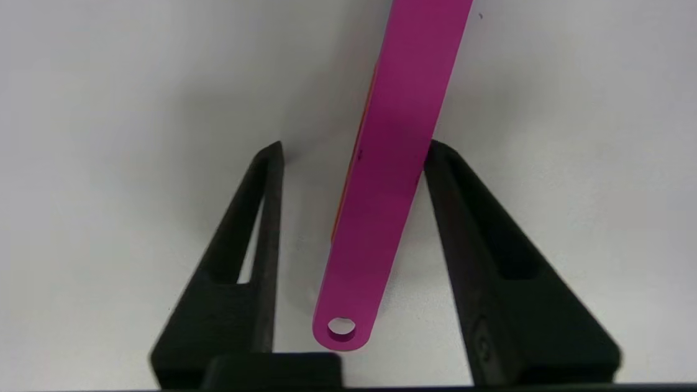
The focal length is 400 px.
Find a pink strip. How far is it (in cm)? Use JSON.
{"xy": [432, 2], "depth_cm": 9.7}
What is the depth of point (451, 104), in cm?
12.0
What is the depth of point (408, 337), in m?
0.143
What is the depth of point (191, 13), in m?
0.115
